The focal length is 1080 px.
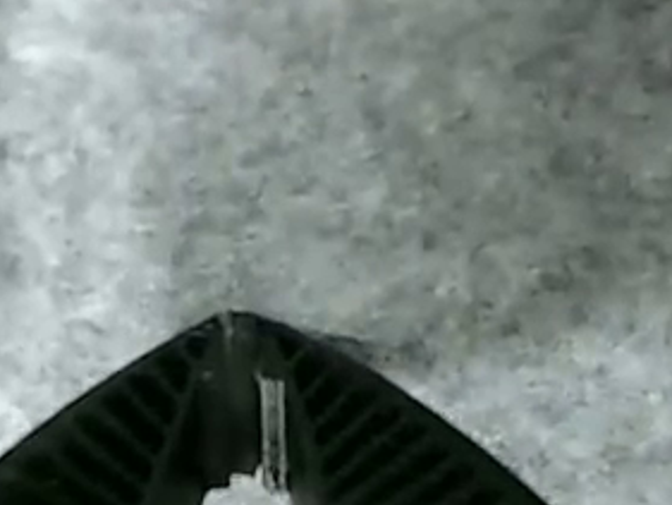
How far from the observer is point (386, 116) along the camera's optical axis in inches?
4.06

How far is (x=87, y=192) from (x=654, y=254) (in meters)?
0.059

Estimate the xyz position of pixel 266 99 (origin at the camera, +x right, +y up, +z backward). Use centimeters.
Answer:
(-0.7, 1.4, -10.1)

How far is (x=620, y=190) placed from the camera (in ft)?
0.362

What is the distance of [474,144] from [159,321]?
39 mm

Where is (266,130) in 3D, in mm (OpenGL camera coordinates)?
(-7, 12, -103)

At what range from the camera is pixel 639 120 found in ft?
0.346

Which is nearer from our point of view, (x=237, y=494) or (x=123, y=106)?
(x=123, y=106)

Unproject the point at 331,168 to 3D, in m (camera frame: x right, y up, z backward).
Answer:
(0.000, 0.008, -0.107)

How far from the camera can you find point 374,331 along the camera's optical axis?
12.0 centimetres

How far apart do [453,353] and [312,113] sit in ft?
0.114

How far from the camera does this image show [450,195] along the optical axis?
109mm

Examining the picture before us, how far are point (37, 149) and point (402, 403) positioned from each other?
1.70 inches

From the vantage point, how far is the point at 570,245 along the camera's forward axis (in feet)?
0.375

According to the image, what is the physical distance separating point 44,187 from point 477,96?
0.141ft

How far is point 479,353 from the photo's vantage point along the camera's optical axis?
12.3 cm

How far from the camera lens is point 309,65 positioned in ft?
0.326

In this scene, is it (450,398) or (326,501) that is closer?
(326,501)

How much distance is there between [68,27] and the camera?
0.314 feet

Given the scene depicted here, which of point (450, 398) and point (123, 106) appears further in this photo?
point (450, 398)
